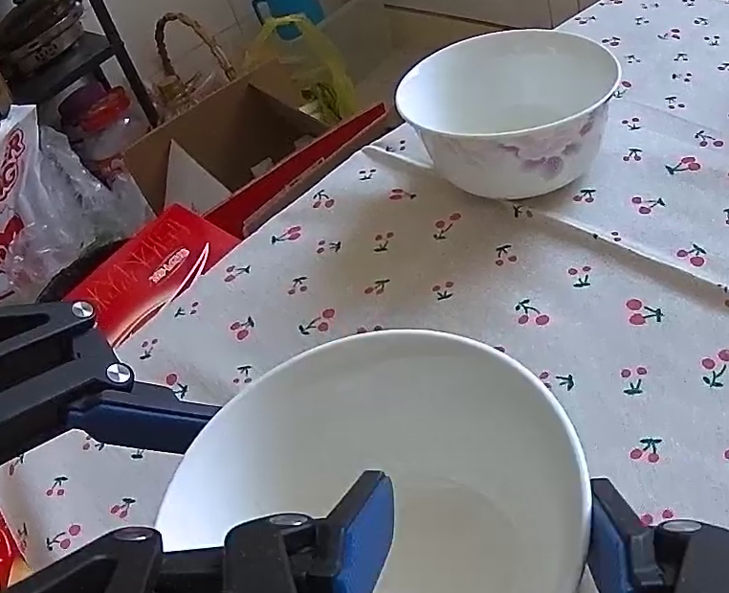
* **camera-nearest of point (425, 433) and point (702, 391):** point (425, 433)
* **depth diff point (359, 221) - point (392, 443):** 203 mm
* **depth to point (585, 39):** 350 mm
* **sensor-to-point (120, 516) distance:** 292 mm
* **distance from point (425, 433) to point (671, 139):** 262 mm
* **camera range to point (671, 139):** 355 mm
